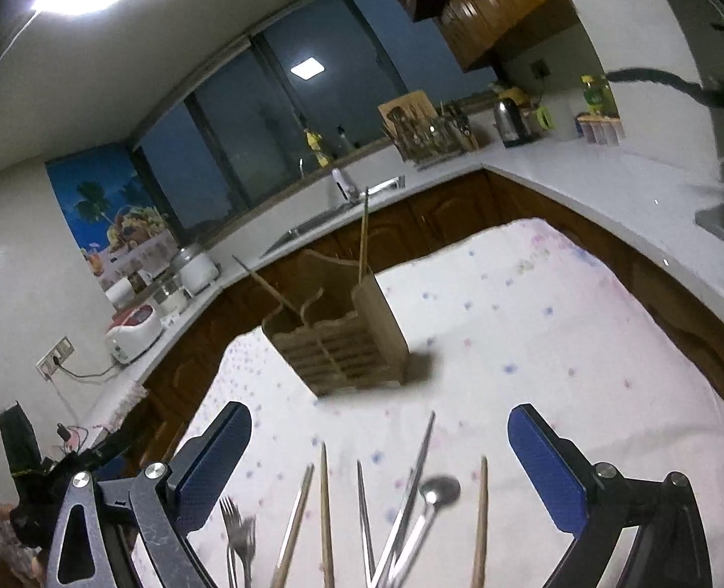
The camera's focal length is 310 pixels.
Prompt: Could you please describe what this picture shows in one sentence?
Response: A gripper's two fingers reach over a table with a spotted white cloth, where chopsticks, forks and a spoon lie in front of a brown utensil holder, with kitchen counters and windows behind.

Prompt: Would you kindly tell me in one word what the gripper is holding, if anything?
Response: Nothing

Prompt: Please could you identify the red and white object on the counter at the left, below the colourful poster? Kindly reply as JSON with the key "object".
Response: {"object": "rice cooker"}

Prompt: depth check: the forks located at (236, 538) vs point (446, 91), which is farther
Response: point (446, 91)

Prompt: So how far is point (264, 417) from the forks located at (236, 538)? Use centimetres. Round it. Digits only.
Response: 21

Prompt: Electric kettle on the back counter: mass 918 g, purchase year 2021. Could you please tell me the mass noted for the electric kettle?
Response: The electric kettle's noted mass is 918 g.

